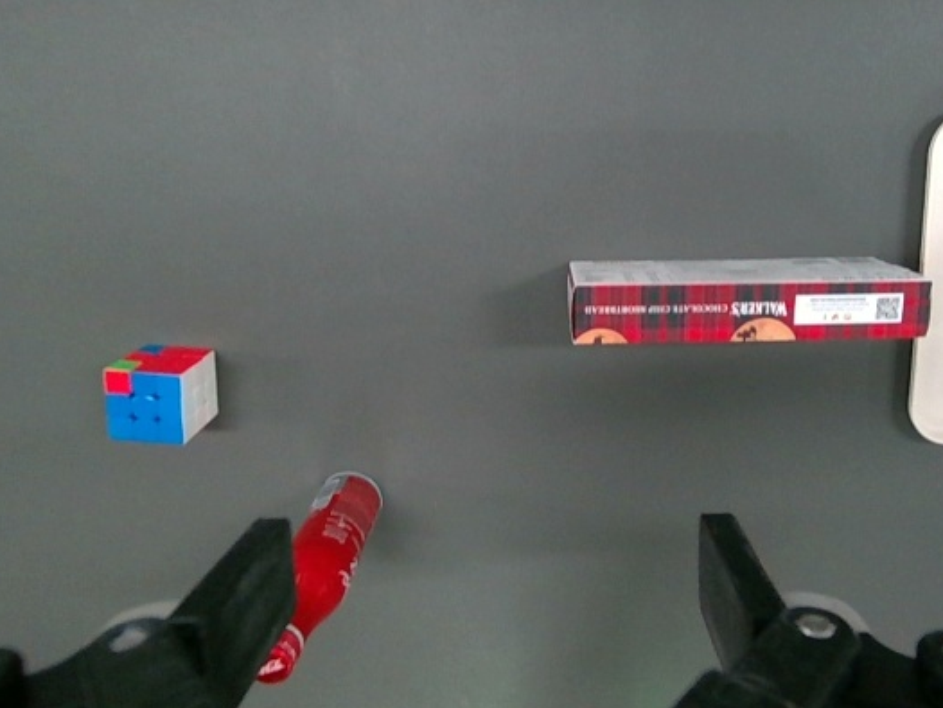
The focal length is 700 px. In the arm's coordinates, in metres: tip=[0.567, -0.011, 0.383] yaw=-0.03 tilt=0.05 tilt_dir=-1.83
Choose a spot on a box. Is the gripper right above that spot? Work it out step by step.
Box: pixel (749, 302)
Where the gripper would land: (528, 259)
Offset right in the picture ≈ 0.147 m
Offset up in the picture ≈ -0.018 m
Picture right, in the arm's axes = (cos(yaw), sin(yaw)) = (cos(-0.03), sin(-0.03)) = (1.000, -0.030)
Picture up, in the arm's axes = (-sin(yaw), cos(yaw)) = (0.030, 1.000)
Move = offset right · picture right + offset up · picture up = 0.147 · (1.000, -0.030) + (-0.018) · (0.030, 1.000) = (0.146, -0.022) m
Goal = tip + move = (0.567, -0.011) + (0.146, -0.022) = (0.713, -0.033) m
Distance to move = √(0.146² + (-0.022)²) = 0.148 m
Lined up (within 0.02 m)? 0.148 ≥ 0.02, so no
